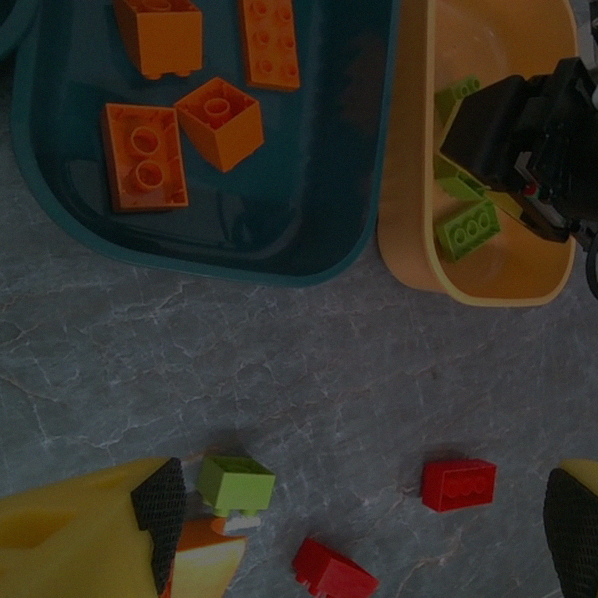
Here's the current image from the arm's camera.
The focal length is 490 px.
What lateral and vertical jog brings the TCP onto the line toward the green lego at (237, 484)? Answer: Left 6.8 centimetres, down 12.8 centimetres.
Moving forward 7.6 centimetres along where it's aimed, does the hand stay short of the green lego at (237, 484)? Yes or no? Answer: Yes.
